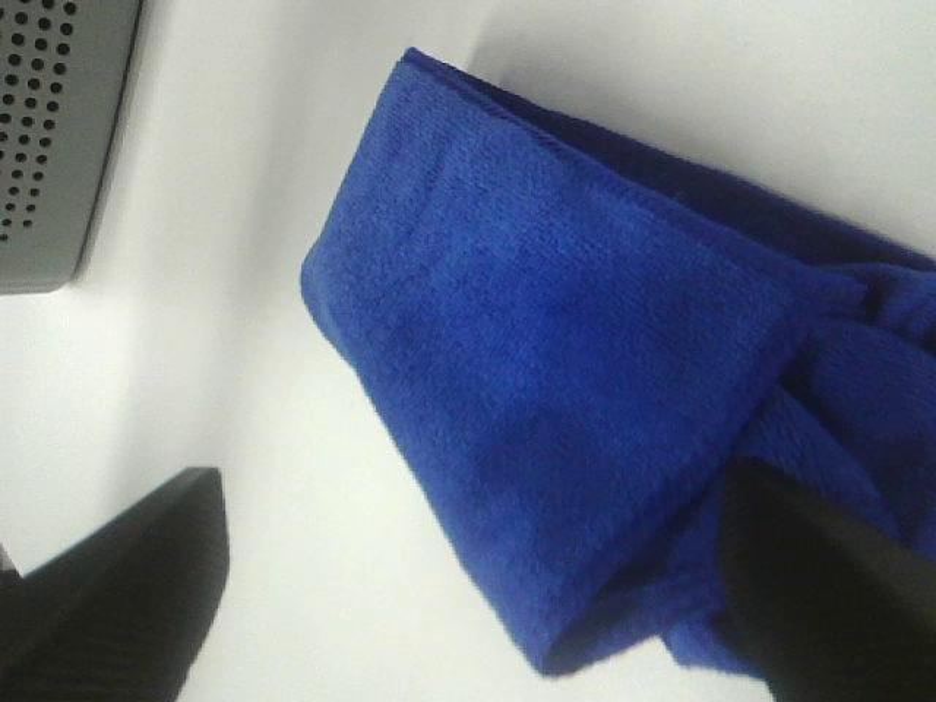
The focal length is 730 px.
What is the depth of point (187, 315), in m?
0.34
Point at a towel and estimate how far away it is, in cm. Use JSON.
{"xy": [579, 318], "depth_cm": 15.7}
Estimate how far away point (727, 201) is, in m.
0.17
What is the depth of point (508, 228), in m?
0.17
